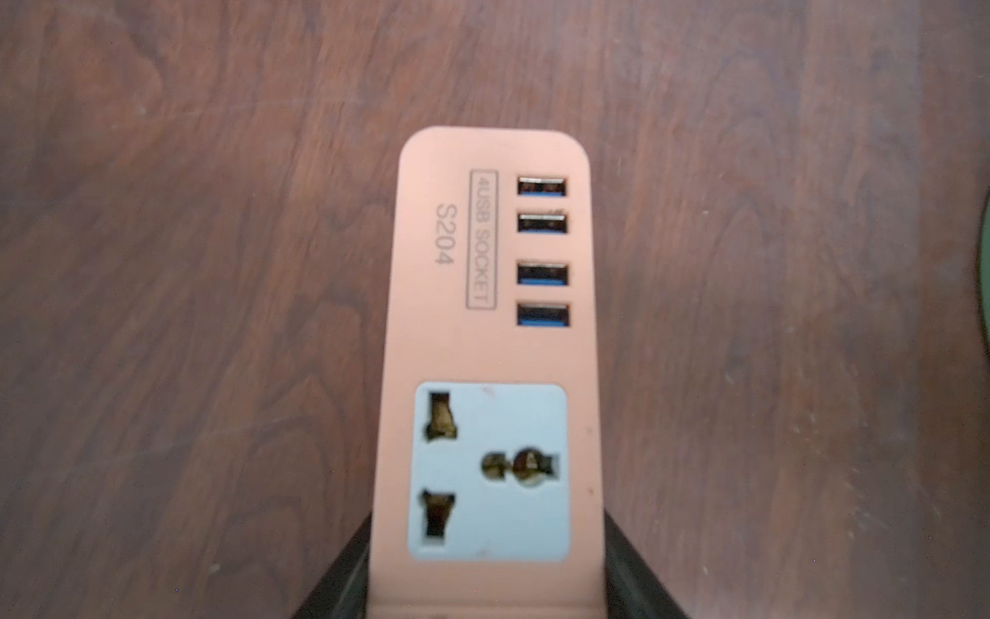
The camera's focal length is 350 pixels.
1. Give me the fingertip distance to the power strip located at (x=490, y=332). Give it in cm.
4.9 centimetres
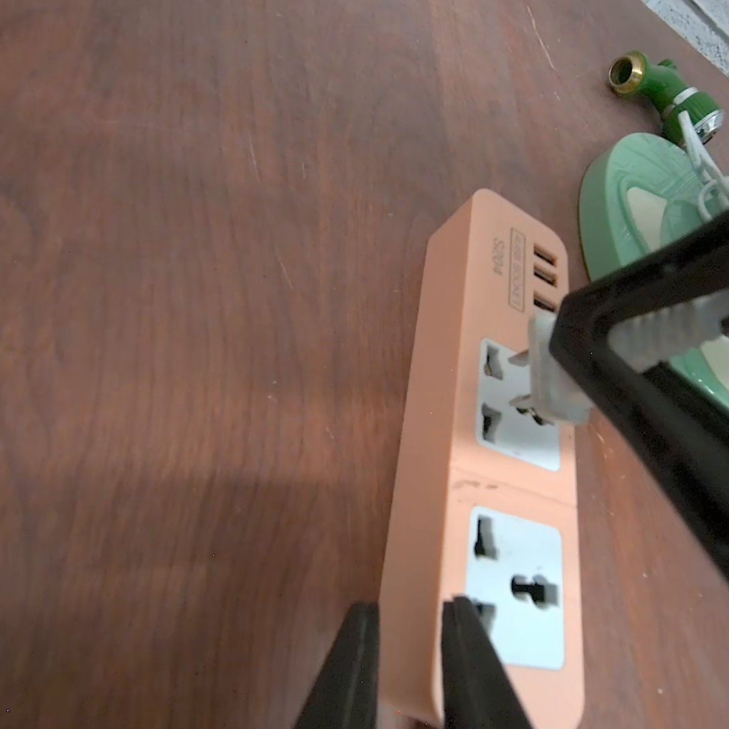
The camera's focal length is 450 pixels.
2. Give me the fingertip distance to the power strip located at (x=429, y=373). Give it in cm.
6.5 centimetres
